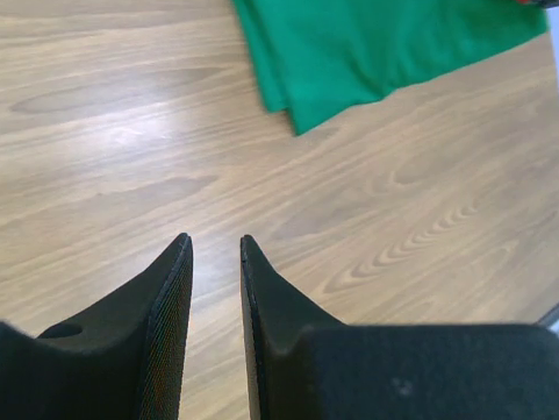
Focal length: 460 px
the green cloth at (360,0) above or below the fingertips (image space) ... Above.
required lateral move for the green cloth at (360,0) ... Right.
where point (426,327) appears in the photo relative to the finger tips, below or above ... Below.
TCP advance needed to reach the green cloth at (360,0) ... 274 millimetres.
